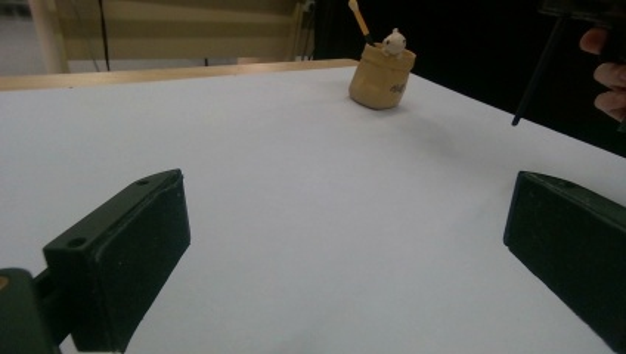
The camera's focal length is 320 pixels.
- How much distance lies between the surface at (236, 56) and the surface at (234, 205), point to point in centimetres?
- 170.2 centimeters.
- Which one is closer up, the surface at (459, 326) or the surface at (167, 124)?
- The surface at (459, 326).
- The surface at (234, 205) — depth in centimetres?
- 23.0 centimeters.
